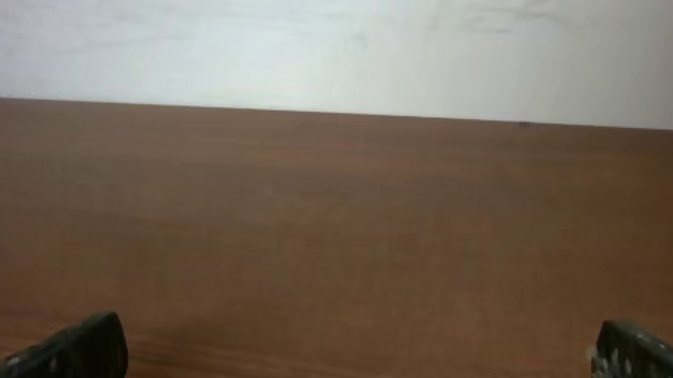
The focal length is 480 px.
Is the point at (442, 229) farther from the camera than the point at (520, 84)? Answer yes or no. no
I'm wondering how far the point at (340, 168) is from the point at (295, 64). About 7.1 inches, straight-line.
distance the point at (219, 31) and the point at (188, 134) Roughly 5.4 inches in a straight line.
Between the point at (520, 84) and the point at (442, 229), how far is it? Best guess: 10.4 inches.
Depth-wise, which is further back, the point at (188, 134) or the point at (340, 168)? The point at (188, 134) is the more distant one.
